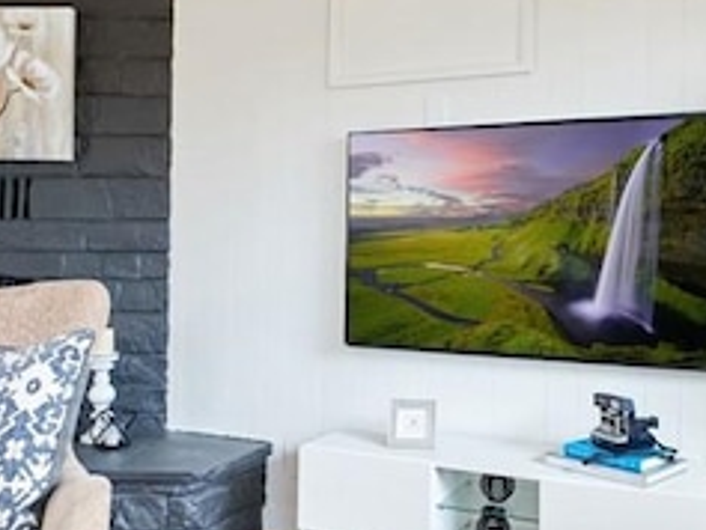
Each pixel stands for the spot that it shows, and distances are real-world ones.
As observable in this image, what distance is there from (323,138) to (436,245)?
0.56 meters

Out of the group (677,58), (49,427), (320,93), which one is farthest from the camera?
(320,93)

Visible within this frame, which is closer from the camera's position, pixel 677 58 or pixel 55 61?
pixel 677 58

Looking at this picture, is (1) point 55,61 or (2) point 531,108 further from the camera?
(1) point 55,61

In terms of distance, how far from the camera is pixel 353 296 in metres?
2.71

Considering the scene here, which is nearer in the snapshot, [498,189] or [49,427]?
[49,427]

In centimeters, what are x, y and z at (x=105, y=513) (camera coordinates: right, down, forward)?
(-41, 41, 147)

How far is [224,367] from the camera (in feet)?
9.87

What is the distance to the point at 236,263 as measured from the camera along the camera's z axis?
9.77 feet

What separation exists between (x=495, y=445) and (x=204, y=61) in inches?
64.8

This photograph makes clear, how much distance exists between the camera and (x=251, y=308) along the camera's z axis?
296 centimetres

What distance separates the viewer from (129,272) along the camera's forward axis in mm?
3084

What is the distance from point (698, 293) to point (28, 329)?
63.8 inches

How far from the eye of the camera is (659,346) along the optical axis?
7.38 ft

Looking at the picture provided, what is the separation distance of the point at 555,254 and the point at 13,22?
2.05m

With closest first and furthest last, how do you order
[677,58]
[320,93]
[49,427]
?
1. [49,427]
2. [677,58]
3. [320,93]

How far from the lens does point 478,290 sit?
8.27 feet

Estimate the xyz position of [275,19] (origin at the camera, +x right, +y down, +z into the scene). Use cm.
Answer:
(-25, -83, 291)

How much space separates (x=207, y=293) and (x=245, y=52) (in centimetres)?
84

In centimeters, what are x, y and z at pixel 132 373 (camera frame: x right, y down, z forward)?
(-77, 38, 308)

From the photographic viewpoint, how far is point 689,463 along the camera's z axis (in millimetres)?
2225

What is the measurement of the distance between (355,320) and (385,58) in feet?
2.73

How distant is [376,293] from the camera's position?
2.68 meters
